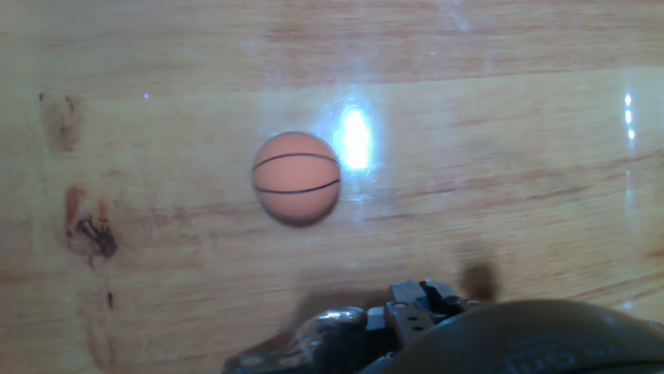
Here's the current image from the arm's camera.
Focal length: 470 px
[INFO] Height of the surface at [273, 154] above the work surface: 5.5 centimetres
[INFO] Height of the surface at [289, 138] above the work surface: 5.1 centimetres
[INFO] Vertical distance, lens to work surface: 34.8 centimetres
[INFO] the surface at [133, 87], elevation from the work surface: 0.0 centimetres
